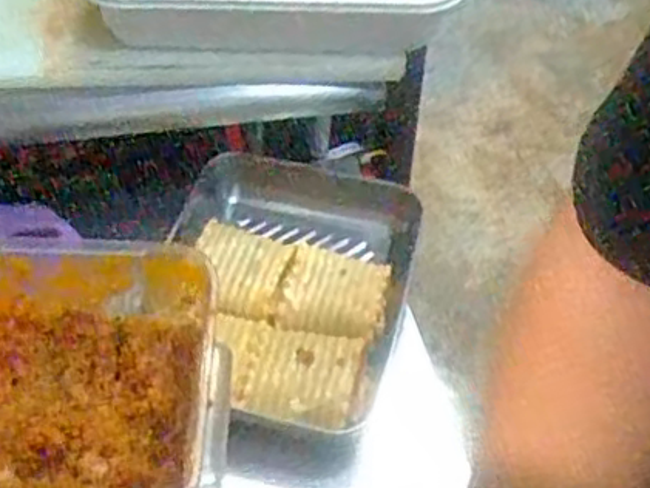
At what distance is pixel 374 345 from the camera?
25.83 inches

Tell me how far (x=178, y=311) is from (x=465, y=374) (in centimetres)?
94.2

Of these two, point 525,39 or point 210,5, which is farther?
point 525,39

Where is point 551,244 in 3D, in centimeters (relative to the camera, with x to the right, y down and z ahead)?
(38.3, 0.1, 155.0)

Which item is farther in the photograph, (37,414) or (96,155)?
(96,155)

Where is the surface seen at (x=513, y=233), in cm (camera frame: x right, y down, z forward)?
(32.8, -1.8, 159.5)

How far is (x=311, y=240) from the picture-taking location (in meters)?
0.743

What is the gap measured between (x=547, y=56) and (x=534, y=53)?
0.026 metres

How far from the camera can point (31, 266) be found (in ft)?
1.709

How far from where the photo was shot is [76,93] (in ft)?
2.214

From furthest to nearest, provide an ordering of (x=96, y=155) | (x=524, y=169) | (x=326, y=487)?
(x=524, y=169), (x=96, y=155), (x=326, y=487)

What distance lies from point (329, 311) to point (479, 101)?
47.94 inches

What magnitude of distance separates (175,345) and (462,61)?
1421mm

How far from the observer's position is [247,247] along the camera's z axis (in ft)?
2.257

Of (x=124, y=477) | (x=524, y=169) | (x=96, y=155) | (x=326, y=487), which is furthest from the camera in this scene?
(x=524, y=169)

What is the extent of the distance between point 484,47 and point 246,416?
1.423 meters

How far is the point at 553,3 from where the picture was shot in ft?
6.580

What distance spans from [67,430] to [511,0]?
1.676 m

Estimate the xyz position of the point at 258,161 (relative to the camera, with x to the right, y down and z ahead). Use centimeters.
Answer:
(-5.6, -6.9, 74.2)

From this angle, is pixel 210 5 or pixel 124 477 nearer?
pixel 124 477

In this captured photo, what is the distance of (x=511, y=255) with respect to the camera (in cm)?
156.8

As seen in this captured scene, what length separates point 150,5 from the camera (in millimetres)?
652

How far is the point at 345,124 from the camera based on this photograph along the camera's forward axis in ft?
2.438
